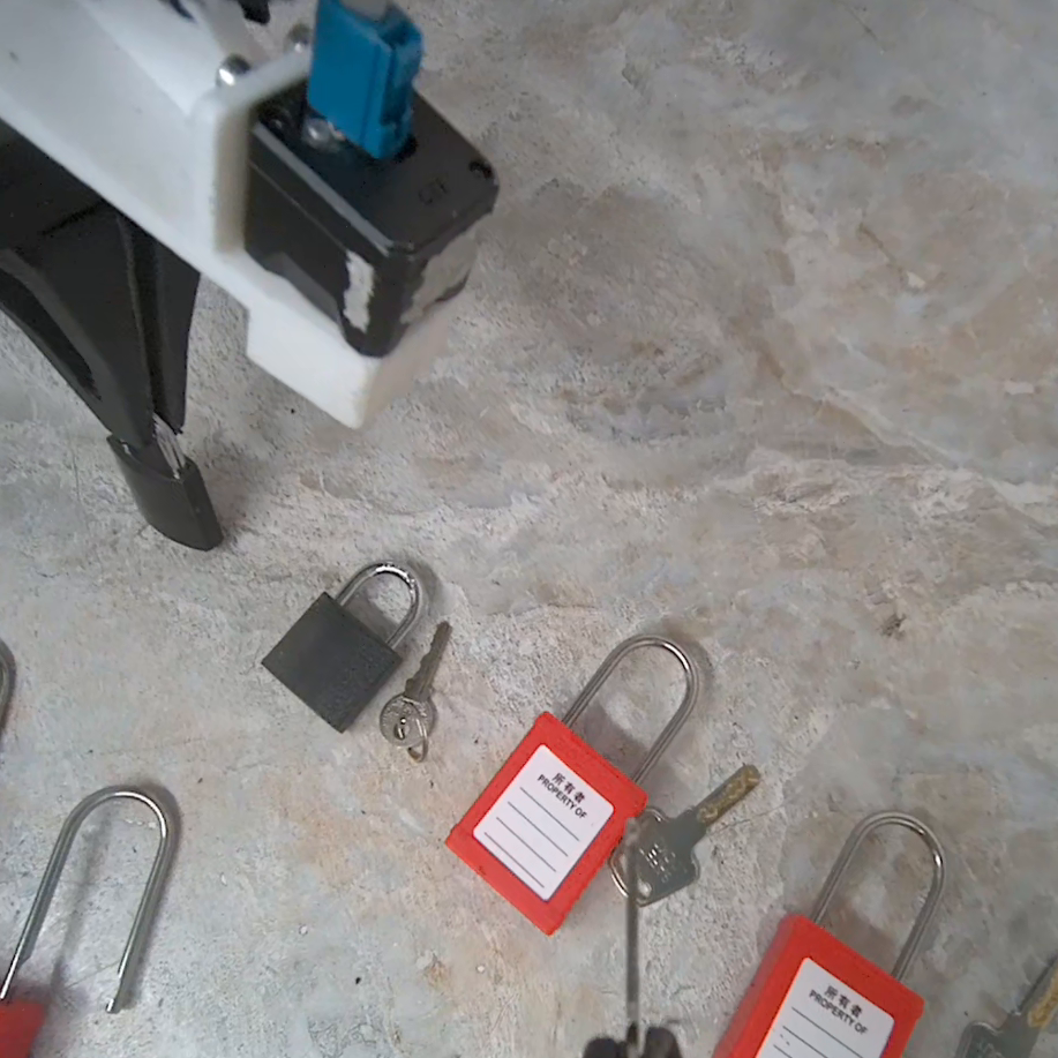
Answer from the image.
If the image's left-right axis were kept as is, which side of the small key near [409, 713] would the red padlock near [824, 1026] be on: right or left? right
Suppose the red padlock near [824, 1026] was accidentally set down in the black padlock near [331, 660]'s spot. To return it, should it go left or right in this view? right
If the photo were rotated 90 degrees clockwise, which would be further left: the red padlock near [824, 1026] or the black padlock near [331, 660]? the red padlock
